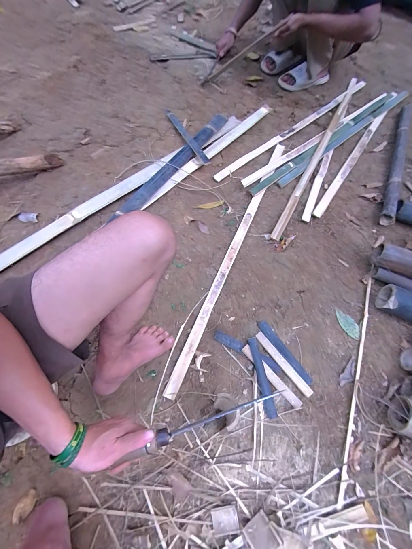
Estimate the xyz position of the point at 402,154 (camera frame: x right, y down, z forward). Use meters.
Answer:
(0.805, -0.493, 0.961)

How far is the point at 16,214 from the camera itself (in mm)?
815

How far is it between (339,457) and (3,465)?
0.828 m

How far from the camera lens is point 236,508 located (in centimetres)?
54.8

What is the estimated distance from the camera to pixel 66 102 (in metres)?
1.044

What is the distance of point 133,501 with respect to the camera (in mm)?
555

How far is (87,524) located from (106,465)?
1.242 ft

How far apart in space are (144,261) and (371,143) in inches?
48.32

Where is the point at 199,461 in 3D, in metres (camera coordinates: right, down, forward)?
(-0.016, 0.471, 0.590)

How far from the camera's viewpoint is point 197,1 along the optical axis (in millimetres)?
1291

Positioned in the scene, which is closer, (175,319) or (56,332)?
(56,332)

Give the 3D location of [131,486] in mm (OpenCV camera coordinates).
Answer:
(-179, 510, 561)

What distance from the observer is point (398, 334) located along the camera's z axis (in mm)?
733

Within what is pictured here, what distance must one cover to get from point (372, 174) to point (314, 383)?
0.871 meters

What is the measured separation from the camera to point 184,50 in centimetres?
113.5

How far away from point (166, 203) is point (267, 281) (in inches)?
18.78

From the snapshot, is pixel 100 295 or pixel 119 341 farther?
pixel 119 341

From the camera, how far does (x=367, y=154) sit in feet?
3.370

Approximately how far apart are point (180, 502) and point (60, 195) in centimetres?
102.5

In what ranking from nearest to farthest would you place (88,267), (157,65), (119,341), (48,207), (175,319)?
(88,267) → (119,341) → (175,319) → (48,207) → (157,65)

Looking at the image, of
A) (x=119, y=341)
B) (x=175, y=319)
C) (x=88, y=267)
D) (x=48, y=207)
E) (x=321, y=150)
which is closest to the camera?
(x=88, y=267)

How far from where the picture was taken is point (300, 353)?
0.693 m
